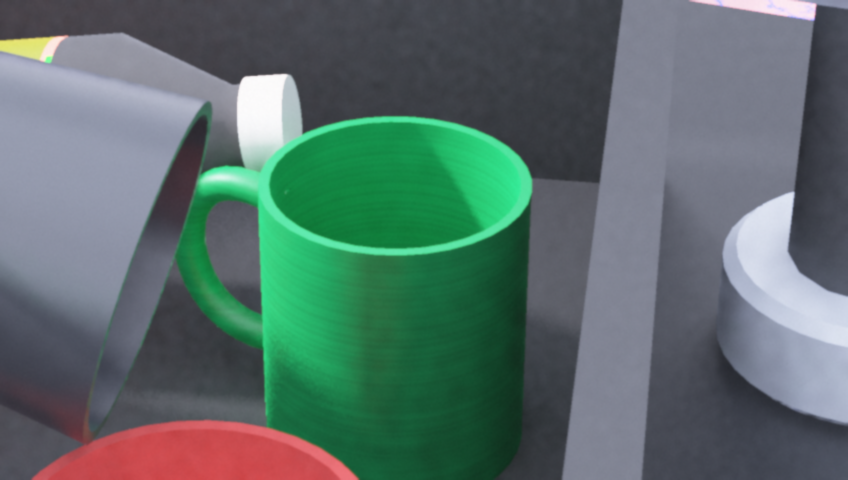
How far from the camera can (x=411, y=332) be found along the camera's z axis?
1.930ft

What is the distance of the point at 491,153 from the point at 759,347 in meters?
0.107

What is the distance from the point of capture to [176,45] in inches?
30.36

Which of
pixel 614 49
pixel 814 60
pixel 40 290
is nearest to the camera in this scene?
pixel 40 290

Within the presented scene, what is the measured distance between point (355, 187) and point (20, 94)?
21.3 centimetres

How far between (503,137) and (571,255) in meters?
0.060

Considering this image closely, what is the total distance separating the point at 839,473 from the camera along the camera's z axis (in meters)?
0.640

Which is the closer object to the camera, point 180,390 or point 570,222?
point 180,390

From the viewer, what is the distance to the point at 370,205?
652 mm

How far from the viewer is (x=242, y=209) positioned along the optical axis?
760mm

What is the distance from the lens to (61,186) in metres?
0.432

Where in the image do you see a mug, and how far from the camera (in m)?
[384, 319], 0.586 m

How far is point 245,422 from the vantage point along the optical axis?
0.654 meters

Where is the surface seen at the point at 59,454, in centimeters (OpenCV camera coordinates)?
(-10.8, 6.3, 64.0)

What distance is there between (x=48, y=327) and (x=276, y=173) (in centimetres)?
19.2

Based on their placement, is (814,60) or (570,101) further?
(570,101)

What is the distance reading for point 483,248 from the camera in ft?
1.916

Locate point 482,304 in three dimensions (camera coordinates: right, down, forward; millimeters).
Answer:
(16, 18, 594)
